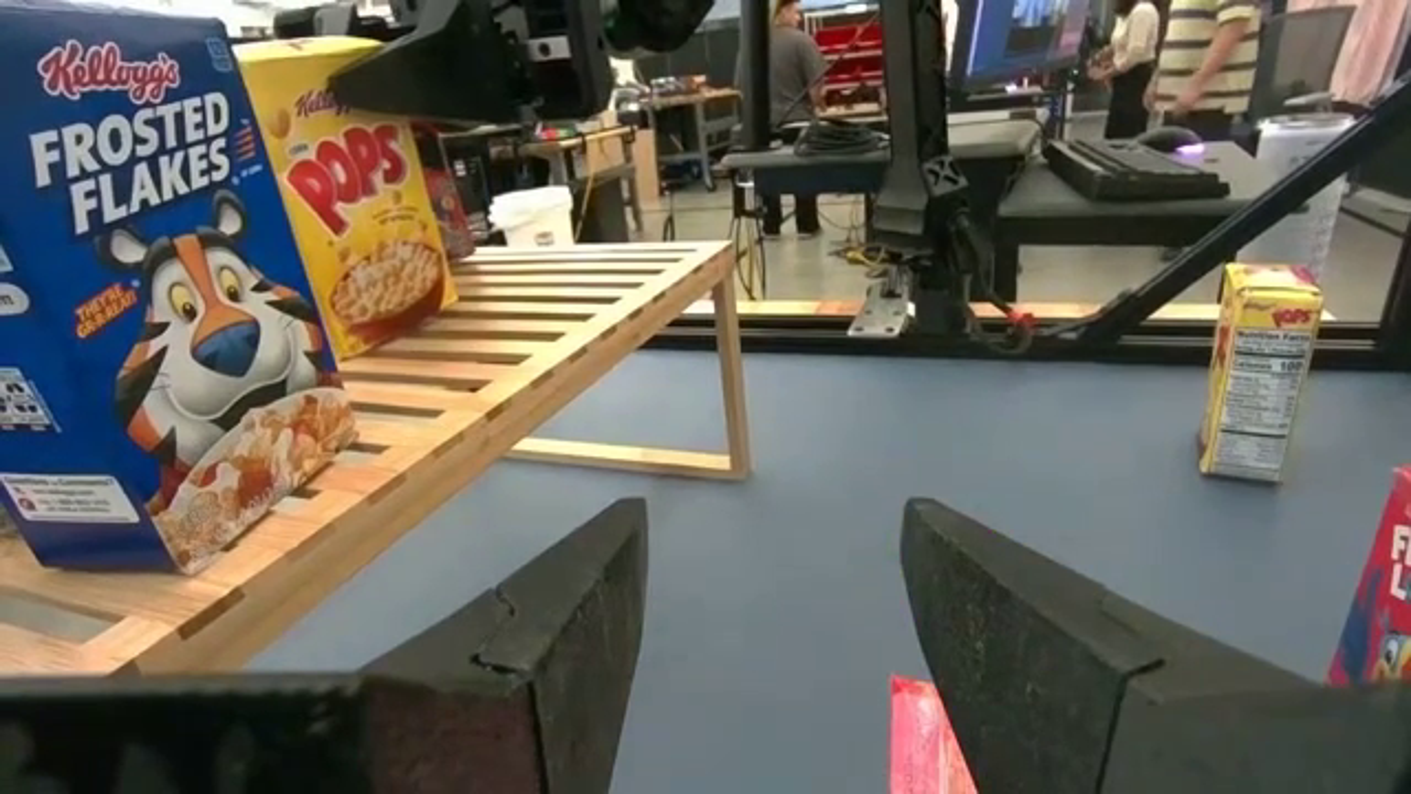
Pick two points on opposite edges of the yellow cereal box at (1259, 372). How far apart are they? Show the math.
Physical size ≈ 12.8 cm
Edge pixels: (1243, 477), (1276, 267)
Apparent size = √((1276 - 1243)² + (477 - 267)²) = 213 px
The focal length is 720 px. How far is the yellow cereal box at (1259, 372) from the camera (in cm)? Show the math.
Depth = focal length × physical size / apparent size = 720 × 12.8 / 213 = 43.3 cm
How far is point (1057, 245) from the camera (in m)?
1.01
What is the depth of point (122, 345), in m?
0.15
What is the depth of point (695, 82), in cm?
515.7
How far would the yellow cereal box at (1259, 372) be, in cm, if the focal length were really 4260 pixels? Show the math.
Depth = focal length × physical size / apparent size = 4260 × 12.8 / 213 = 256.0 cm
